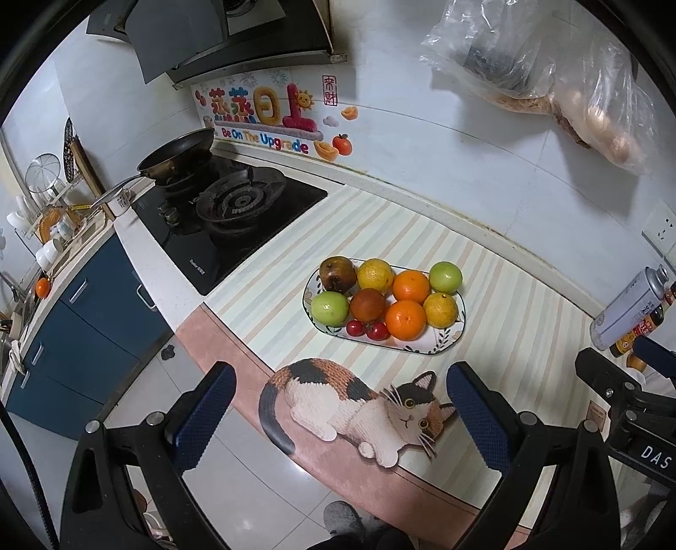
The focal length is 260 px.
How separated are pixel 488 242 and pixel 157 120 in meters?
1.266

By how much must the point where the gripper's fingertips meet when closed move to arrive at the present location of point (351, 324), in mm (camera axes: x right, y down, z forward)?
(18, 21, 260)

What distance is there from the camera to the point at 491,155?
0.376m

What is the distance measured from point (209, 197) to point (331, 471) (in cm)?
68.2

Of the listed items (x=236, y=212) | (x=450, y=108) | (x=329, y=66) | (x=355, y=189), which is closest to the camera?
(x=450, y=108)

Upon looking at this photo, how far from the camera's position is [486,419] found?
0.239 feet

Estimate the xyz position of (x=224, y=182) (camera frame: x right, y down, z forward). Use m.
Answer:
(-0.331, -0.302, 0.650)

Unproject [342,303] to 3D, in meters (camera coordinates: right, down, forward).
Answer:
(0.004, 0.023, 0.394)

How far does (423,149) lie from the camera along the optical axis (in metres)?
0.468

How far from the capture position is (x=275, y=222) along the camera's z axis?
58.8 centimetres

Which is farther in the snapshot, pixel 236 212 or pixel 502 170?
pixel 236 212

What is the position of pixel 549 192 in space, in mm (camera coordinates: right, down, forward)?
(389, -177, 338)

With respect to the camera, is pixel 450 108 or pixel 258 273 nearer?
pixel 450 108

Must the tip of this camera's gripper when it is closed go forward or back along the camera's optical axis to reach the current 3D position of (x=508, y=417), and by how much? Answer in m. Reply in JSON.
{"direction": "back", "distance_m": 0.064}

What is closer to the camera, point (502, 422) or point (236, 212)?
point (502, 422)

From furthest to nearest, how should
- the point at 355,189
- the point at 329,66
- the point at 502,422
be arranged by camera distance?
the point at 355,189 → the point at 329,66 → the point at 502,422

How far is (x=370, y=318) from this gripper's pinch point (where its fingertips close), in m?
0.255

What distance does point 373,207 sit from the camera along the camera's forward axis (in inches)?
23.87

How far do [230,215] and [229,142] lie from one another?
51.6 centimetres

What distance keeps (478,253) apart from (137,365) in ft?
5.433

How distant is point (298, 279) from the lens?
1.619 feet

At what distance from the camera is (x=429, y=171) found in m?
0.497

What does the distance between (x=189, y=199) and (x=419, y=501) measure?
93.9cm

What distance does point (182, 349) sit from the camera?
123.3cm

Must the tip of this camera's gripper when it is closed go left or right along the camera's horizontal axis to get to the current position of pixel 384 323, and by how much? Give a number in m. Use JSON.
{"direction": "right", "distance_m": 0.068}

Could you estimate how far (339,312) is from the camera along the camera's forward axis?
38.9cm

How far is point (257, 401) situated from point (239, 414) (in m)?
0.865
